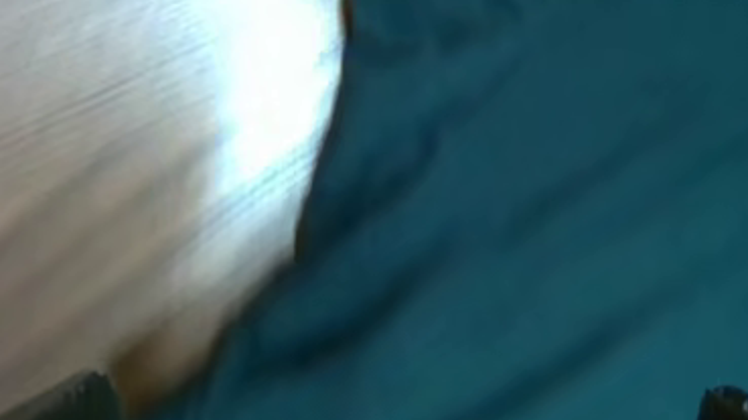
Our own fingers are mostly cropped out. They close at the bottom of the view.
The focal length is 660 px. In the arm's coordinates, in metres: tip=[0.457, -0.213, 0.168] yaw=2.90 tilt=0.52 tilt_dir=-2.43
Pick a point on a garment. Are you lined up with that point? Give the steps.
Garment: pixel (686, 183)
Spot straight below the gripper: (270, 246)
Offset right in the image ≈ 0.197 m
Offset up in the image ≈ 0.023 m
Image right, in the arm's axes = (cos(yaw), sin(yaw)) = (cos(2.90), sin(2.90)) = (-0.971, 0.239)
Image up, in the arm's axes = (-sin(yaw), cos(yaw)) = (-0.239, -0.971)
Move = offset right × image right + offset up × image up = 0.197 × (-0.971, 0.239) + 0.023 × (-0.239, -0.971) = (-0.197, 0.025) m
Target = tip + move = (0.457, -0.213) + (-0.197, 0.025) = (0.260, -0.188) m
Length of the move = √((-0.197)² + 0.025²) = 0.199 m
Lined up (within 0.02 m)? 0.199 ≥ 0.02, so no
